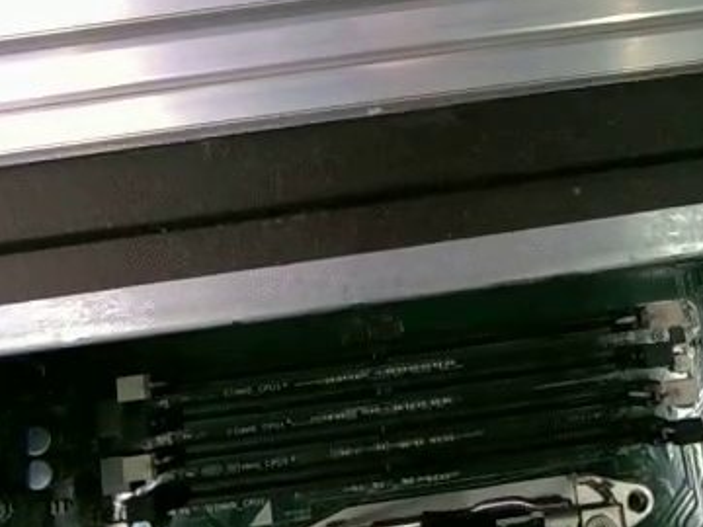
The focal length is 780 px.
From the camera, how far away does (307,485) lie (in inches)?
8.60

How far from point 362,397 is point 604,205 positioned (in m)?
0.153

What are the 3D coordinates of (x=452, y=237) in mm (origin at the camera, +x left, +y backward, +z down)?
(-10, -75, -3)

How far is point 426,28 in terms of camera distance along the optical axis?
25.8 centimetres

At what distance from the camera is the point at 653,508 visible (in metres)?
0.213

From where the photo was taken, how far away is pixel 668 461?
21.4 cm

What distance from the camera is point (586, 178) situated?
0.075 metres

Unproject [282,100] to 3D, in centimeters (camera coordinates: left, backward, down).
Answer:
(2.3, -25.9, -5.5)

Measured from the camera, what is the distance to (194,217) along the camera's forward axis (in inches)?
3.01

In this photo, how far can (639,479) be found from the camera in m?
0.214

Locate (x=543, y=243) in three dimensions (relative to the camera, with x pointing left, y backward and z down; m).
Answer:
(-0.019, -0.075, -0.002)

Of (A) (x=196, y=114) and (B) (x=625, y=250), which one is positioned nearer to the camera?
(B) (x=625, y=250)

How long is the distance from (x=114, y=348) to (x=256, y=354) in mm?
41

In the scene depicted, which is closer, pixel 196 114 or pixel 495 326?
pixel 495 326

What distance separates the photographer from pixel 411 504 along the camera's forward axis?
215mm

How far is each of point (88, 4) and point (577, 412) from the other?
20.8 centimetres

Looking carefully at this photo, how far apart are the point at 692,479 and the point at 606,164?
0.170 meters

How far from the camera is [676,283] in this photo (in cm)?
21.9

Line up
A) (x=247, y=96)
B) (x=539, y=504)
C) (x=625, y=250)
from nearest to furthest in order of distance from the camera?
1. (x=625, y=250)
2. (x=539, y=504)
3. (x=247, y=96)

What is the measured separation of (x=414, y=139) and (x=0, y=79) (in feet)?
0.769

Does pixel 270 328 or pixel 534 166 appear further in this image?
pixel 270 328

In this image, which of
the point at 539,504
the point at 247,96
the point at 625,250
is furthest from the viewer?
the point at 247,96
